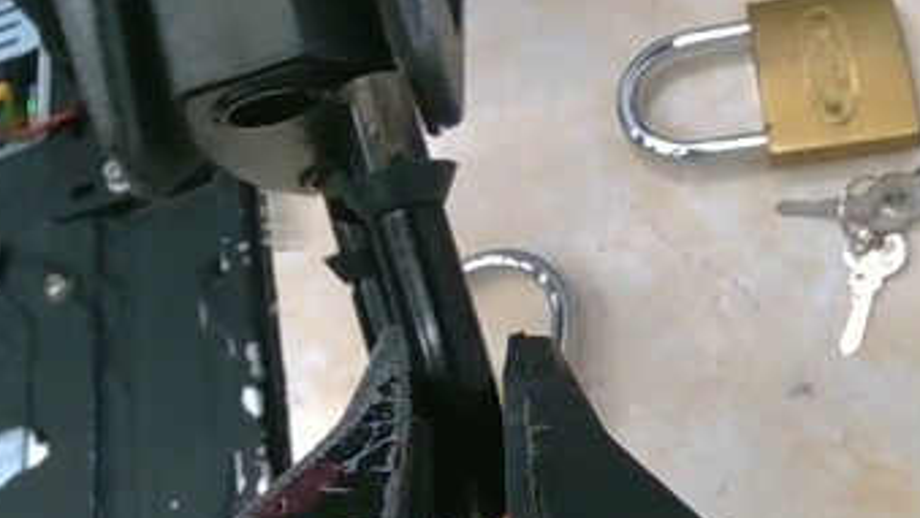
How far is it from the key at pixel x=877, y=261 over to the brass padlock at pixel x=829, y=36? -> 8.3cm
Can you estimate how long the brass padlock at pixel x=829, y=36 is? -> 10.1cm
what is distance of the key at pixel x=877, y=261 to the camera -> 37.3cm
